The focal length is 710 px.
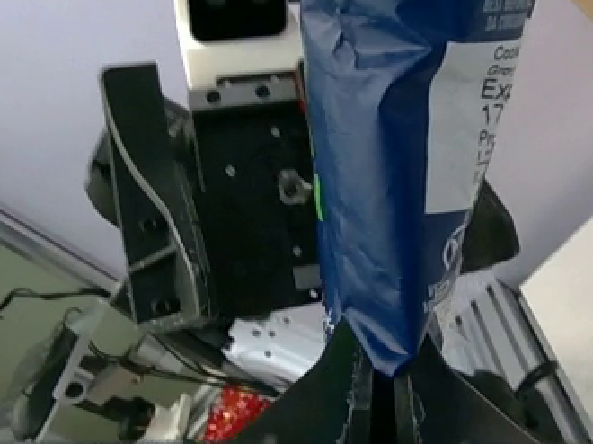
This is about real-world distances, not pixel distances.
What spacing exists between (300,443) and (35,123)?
792 millimetres

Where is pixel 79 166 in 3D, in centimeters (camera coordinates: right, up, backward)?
(-23.9, 6.2, -82.6)

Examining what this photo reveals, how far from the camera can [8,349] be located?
2765mm

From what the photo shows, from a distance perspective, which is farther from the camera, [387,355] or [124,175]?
[124,175]

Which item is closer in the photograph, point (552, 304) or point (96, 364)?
point (552, 304)

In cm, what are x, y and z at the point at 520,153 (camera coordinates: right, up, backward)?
(26.7, 8.2, -81.5)

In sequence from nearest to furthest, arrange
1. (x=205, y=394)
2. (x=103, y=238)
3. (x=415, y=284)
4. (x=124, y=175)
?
(x=415, y=284)
(x=124, y=175)
(x=103, y=238)
(x=205, y=394)

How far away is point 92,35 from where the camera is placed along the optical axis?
0.76 metres

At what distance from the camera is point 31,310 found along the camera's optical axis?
3.086 ft

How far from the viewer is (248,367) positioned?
0.64m

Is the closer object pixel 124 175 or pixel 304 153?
pixel 124 175

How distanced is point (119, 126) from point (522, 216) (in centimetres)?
68.6

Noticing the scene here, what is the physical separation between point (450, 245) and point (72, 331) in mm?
885

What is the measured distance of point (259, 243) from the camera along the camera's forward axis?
281 millimetres

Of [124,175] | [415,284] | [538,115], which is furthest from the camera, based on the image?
[538,115]

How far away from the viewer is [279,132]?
29.6 cm

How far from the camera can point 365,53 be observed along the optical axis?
0.303ft

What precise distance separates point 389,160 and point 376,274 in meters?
0.02

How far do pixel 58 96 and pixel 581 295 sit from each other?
60.6 centimetres

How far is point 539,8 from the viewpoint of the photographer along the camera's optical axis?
2.431 feet

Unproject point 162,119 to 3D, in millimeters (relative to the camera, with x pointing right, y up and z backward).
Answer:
(-47, 37, -262)

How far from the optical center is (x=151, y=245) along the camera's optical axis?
0.868 feet

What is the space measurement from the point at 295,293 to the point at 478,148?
18.6 cm
